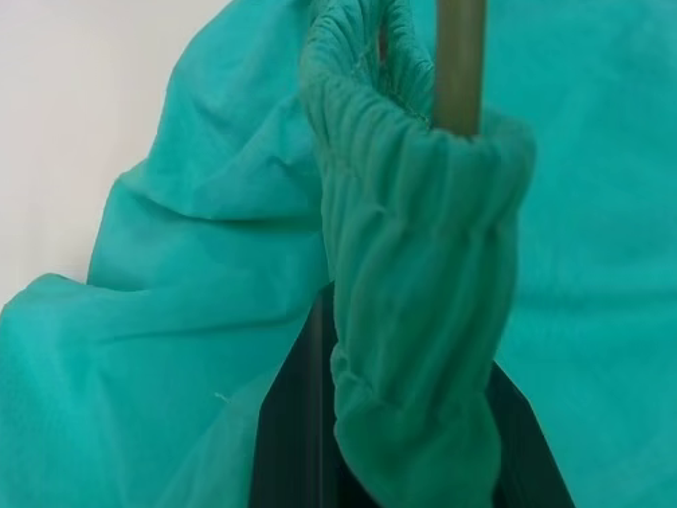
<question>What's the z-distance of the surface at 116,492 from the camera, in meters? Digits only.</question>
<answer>0.118</answer>
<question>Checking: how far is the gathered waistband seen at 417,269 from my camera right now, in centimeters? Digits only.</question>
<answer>5.8</answer>
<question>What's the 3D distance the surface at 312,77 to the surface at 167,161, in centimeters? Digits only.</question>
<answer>8.9</answer>
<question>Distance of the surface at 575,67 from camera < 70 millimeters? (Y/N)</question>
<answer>N</answer>
